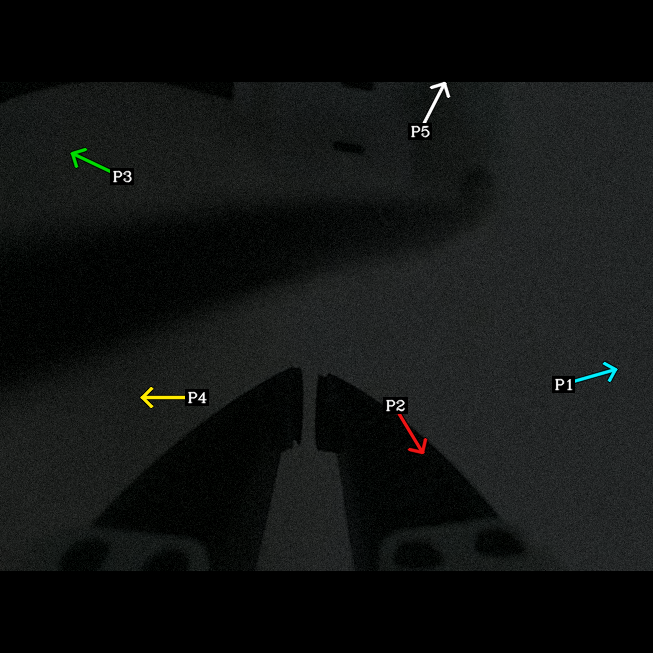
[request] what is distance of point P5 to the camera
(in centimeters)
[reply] about 11.7 cm
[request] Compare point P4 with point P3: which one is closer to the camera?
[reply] point P3
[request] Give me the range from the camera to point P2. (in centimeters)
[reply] about 10.2 cm
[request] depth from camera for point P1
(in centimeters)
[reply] about 15.9 cm
